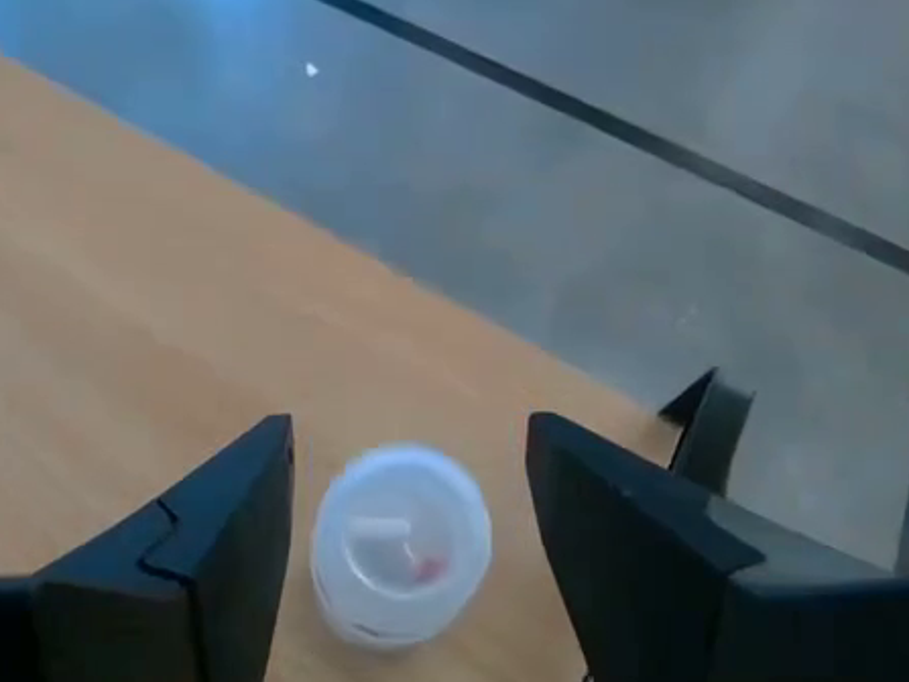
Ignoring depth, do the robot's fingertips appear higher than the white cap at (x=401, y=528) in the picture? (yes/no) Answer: Yes.
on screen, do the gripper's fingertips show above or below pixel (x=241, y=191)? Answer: The gripper's fingertips appear below pixel (x=241, y=191) in the 2D image.
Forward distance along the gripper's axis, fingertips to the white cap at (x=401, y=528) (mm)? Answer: 35 millimetres ahead.
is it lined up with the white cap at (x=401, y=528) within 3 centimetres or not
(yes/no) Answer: no
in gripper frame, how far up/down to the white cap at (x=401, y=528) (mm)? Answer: Shift 44 millimetres down.
